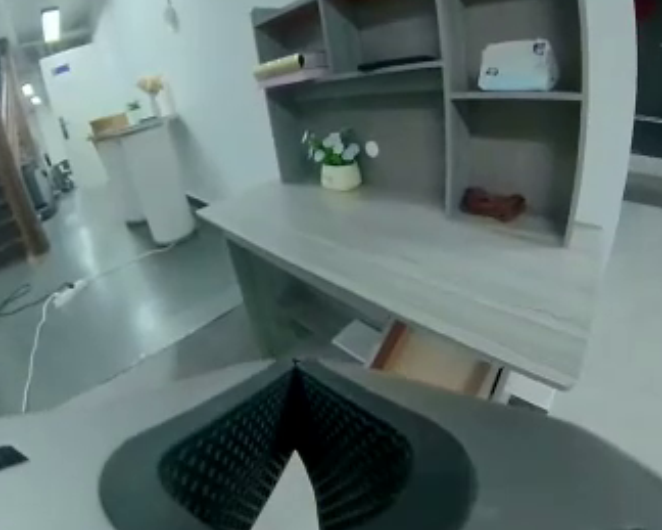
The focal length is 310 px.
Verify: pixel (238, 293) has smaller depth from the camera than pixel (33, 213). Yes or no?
yes
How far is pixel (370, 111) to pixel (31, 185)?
11.4 ft
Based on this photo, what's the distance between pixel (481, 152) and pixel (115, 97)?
12.2 ft
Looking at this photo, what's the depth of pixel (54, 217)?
8.0 ft
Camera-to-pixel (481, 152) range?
2.1 ft
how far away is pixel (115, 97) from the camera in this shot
8.6 ft
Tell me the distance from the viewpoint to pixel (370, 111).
2.5 ft
